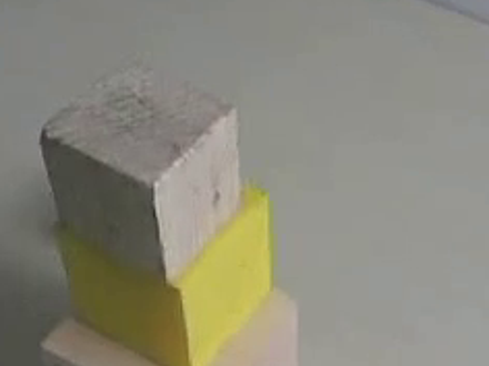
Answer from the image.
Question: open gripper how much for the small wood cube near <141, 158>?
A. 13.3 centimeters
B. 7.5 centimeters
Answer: B

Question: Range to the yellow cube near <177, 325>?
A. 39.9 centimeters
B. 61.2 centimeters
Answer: A

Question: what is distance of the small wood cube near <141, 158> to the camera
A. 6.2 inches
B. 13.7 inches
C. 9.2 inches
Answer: B

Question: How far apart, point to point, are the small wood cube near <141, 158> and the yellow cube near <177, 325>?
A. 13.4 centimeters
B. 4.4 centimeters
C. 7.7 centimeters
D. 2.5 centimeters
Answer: C

